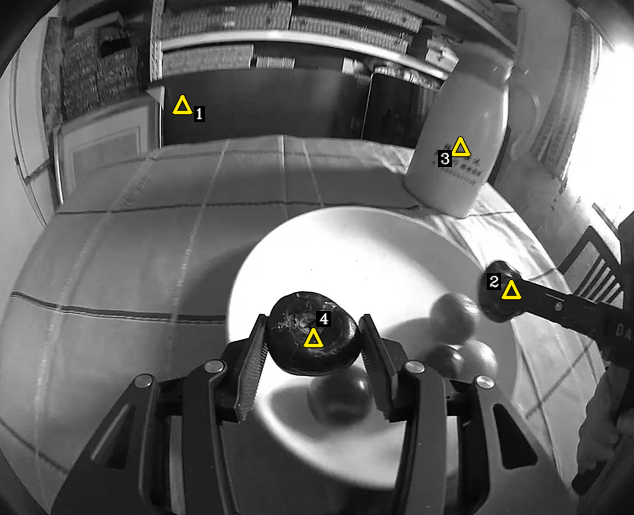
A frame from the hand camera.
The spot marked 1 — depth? I'd estimate 75.0 centimeters.
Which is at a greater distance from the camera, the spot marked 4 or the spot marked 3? The spot marked 3.
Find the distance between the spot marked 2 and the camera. Its depth is about 12.2 centimeters.
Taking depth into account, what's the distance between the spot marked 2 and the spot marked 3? My estimate is 26.2 centimeters.
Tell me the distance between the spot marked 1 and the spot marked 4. Roughly 108.8 centimeters.
